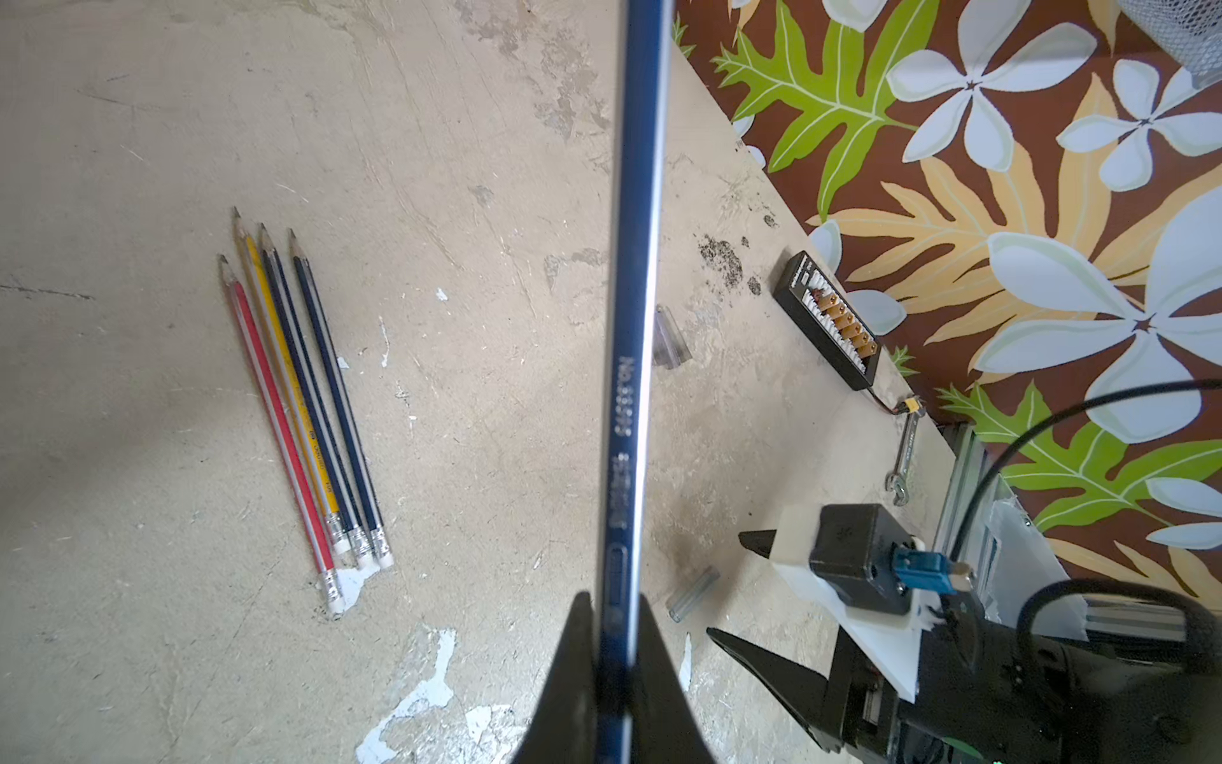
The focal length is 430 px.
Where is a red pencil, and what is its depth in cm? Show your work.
Location: (239, 300)
Endpoints: (227, 261), (339, 614)
Apparent span = √((339 - 227)² + (614 - 261)²) = 370 px
Physical span ≈ 18.4 cm
Depth = focal length × physical span / apparent span = 430 × 18.4 / 370 = 21.4 cm
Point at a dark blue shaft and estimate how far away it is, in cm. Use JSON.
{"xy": [625, 505], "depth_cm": 6.3}
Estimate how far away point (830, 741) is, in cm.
20.8
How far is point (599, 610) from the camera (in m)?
0.068
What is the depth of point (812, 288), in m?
0.457
